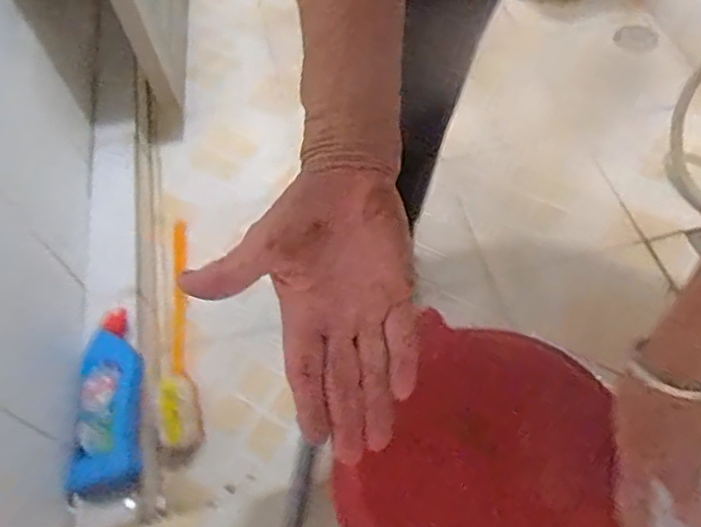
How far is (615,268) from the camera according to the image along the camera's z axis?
3.177 feet

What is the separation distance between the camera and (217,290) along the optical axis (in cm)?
33.9

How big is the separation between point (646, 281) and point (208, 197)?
768 millimetres

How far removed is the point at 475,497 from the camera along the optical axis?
18.18 inches

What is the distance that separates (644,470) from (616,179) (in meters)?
0.75

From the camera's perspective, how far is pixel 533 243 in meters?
1.02

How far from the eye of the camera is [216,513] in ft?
2.55

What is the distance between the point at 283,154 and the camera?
46.59 inches

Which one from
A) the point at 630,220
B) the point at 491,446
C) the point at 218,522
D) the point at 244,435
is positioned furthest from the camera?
the point at 630,220

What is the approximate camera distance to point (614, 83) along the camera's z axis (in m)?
1.12

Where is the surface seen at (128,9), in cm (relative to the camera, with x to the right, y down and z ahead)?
(-32.4, -37.0, 86.9)

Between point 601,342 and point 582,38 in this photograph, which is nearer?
point 601,342

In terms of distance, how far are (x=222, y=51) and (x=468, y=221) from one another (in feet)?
2.08

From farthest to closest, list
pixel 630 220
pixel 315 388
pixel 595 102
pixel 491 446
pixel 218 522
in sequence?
1. pixel 595 102
2. pixel 630 220
3. pixel 218 522
4. pixel 491 446
5. pixel 315 388

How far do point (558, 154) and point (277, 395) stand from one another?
654mm

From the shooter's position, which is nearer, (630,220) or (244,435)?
(244,435)

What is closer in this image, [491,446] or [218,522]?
[491,446]

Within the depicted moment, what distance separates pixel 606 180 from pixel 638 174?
0.191ft

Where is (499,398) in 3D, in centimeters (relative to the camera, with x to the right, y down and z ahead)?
(12.2, 11.1, 48.9)

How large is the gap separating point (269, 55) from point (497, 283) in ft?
2.24

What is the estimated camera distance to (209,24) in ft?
4.18

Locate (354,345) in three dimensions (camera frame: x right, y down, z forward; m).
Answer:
(0.002, 0.048, 0.349)

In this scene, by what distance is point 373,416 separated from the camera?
1.167ft
